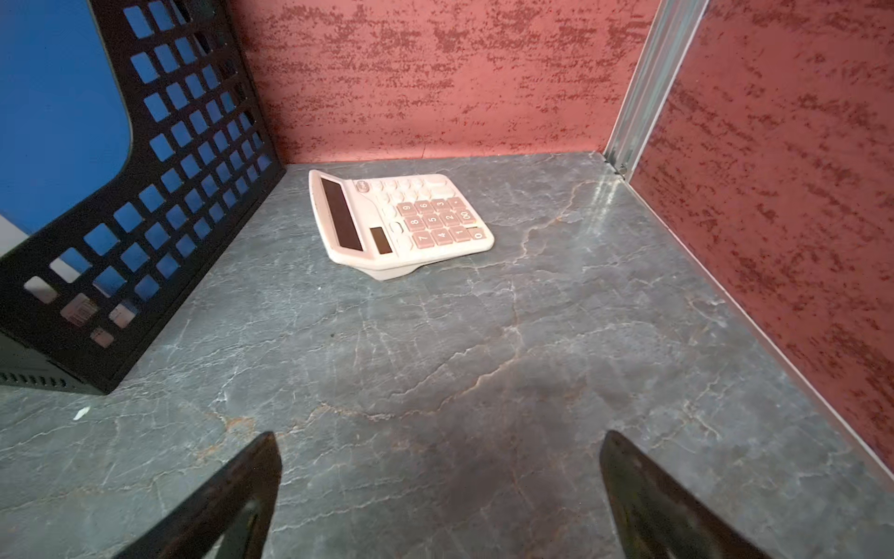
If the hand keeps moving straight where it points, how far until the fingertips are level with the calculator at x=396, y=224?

Roughly 19.9 cm.

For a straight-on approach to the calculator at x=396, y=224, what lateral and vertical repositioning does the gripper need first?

Left 4.2 cm, up 0.2 cm.

